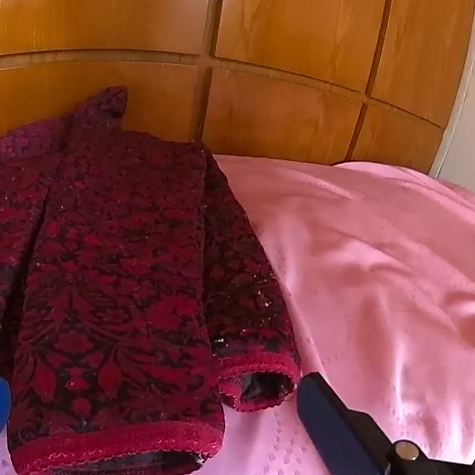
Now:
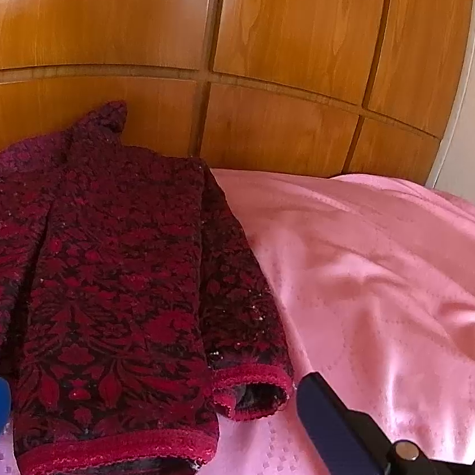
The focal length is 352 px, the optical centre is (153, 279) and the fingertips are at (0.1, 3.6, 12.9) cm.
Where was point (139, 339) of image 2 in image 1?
[141, 326]
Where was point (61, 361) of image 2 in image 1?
[58, 349]
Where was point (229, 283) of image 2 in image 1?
[234, 268]
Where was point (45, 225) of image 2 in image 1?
[43, 209]
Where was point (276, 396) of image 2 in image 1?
[283, 386]
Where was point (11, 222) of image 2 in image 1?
[8, 206]
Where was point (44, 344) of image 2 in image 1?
[40, 331]
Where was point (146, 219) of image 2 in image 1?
[147, 203]
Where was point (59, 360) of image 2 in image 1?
[55, 348]
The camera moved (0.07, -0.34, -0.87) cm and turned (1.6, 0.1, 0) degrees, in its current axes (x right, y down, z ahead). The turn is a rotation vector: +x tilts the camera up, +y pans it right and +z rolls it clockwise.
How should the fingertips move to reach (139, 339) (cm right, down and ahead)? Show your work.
Same point in image 1: (141, 326)
Lens distortion: small
Without the rotation = (141, 326) rotated by (-1.6, -0.1, 0) degrees = (140, 336)
Shift in y = 336 - 339 = -3 px, too small to triangulate
Depth ≈ 17.7 cm
Right of the camera = (x - centre x) * depth / focal length = (139 - 153) * 17.7 / 352 = -0.7 cm
Down from the camera = (y - centre y) * depth / focal length = (339 - 279) * 17.7 / 352 = 3.0 cm
Offset = (right, down, depth) - fingertips = (-0.7, 3.0, 17.7) - (0.1, 3.6, 12.9) = (-0.8, -0.6, 4.8) cm
If I closed now, would that point be between the fingertips? no
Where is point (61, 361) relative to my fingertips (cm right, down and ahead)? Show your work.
Same point in image 1: (58, 349)
Lens distortion: small
Without the rotation = (58, 349) rotated by (-1.6, -0.1, 0) degrees = (57, 359)
Shift in x = 57 - 61 = -4 px, too small to triangulate
Depth ≈ 15.4 cm
Right of the camera ≈ -4.2 cm
Down from the camera ≈ 3.8 cm
Offset = (right, down, depth) - fingertips = (-4.2, 3.8, 15.4) - (0.1, 3.6, 12.9) = (-4.3, 0.2, 2.5) cm
If I closed now, would that point be between the fingertips? no
